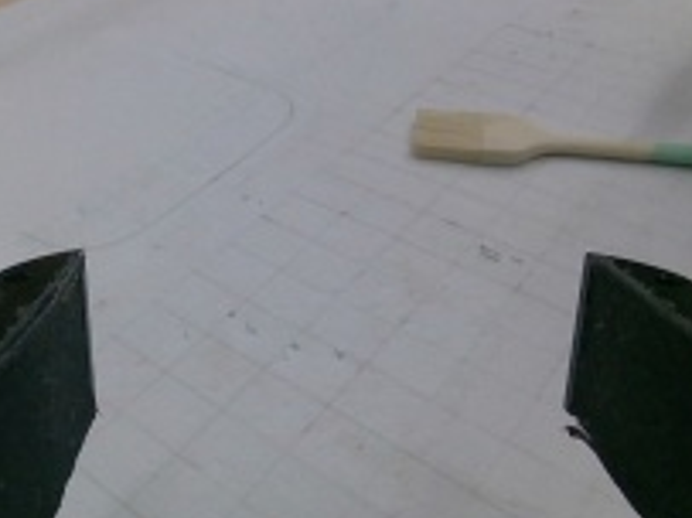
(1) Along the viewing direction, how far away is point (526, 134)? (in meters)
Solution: 0.321 meters.
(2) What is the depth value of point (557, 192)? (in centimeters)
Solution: 30.2 centimeters.
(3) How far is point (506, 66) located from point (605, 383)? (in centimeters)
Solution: 30.8 centimeters.
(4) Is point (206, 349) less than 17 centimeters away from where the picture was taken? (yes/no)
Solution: No.
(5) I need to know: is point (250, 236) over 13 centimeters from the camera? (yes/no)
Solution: Yes.
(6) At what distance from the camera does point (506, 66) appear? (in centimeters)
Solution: 38.4 centimeters.
